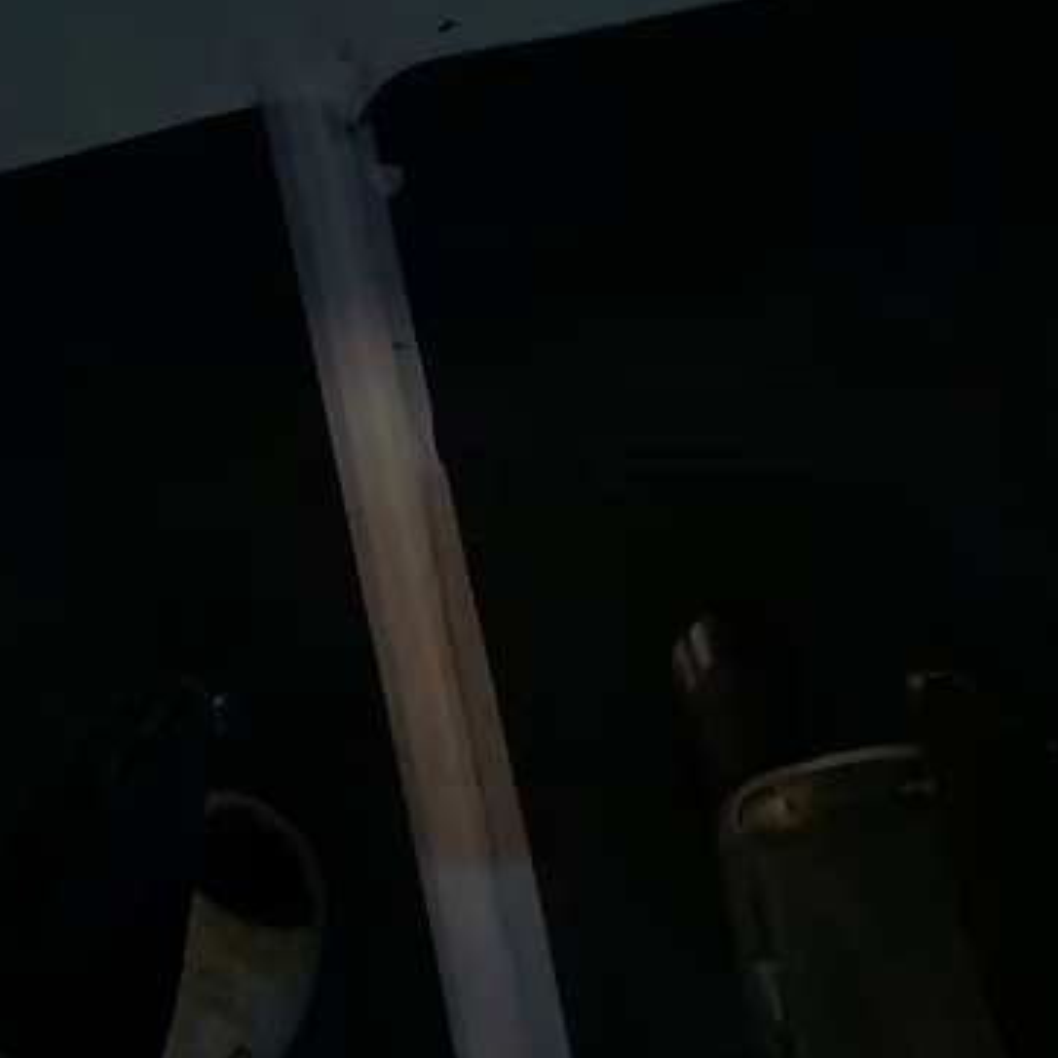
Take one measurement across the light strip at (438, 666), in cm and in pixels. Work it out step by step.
True size: about 6.2 cm
Opposite edges: (381, 678), (487, 657)
Apparent size = sqrt((487 - 381)^2 + (678 - 657)^2) = 108 px
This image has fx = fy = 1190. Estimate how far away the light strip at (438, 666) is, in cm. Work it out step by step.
Distance from the camera = focal length * true size / apparent size = 1190 * 6.2 / 108 = 68.3 cm
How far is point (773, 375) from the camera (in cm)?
64.5
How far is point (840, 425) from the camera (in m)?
0.64
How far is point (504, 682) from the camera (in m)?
0.67
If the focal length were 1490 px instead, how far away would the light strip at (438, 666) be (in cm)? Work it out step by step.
Distance from the camera = focal length * true size / apparent size = 1490 * 6.2 / 108 = 85.5 cm
